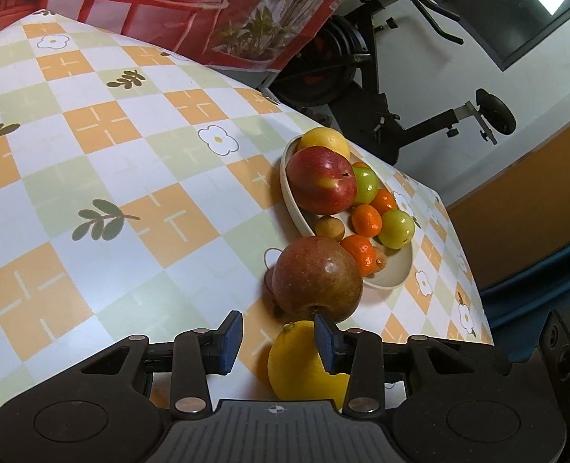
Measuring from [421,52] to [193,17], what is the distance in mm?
1073

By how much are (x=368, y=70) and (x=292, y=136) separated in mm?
987

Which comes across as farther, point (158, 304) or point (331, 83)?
point (331, 83)

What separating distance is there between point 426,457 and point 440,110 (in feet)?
4.91

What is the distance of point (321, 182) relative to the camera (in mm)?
238

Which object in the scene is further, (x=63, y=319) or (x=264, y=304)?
(x=264, y=304)

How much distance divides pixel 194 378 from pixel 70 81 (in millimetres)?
282

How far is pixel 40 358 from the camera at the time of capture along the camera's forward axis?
10.2 centimetres

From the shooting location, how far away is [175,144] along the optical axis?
0.766 feet

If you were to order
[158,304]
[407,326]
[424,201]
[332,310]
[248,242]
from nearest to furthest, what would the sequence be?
[158,304], [332,310], [248,242], [407,326], [424,201]

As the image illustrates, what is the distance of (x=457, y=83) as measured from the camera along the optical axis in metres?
1.09

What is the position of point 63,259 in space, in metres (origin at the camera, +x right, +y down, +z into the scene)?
(-0.130, 0.014, 0.136)

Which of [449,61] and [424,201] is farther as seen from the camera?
[449,61]

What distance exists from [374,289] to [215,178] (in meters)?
0.19

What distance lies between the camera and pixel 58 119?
17.2cm

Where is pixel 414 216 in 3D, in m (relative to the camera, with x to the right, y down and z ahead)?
(0.219, -0.028, 0.464)

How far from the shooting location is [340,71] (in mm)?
1130

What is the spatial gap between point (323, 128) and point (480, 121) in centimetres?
99.7

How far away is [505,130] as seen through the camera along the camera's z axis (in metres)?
0.82

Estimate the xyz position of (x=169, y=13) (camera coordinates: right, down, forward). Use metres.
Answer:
(-0.287, -0.566, 0.557)

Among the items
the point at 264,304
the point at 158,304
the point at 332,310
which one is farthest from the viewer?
the point at 264,304

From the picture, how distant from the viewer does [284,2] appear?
771 mm

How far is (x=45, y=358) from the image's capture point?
0.344 feet
